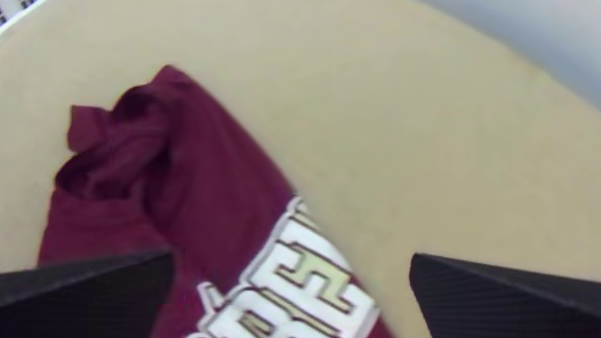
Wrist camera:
(1) For this image, determine the depth of the surface at <169, 5>. Answer in mm. Answer in JSON.
Solution: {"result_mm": 438}
(2) how about the surface at <583, 133>, is it farther than 200 mm from the camera
Answer in JSON.
Solution: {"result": true}
(3) I wonder if the surface at <144, 65> is further away from the camera than the surface at <566, 225>. Answer in JSON.
Solution: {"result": true}
(4) Is the surface at <502, 80> further away from the camera than the surface at <246, 243>? Answer in JSON.
Solution: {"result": true}
(5) Is the surface at <398, 154> in excess of 200 mm from the lens? Answer in JSON.
Solution: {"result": true}
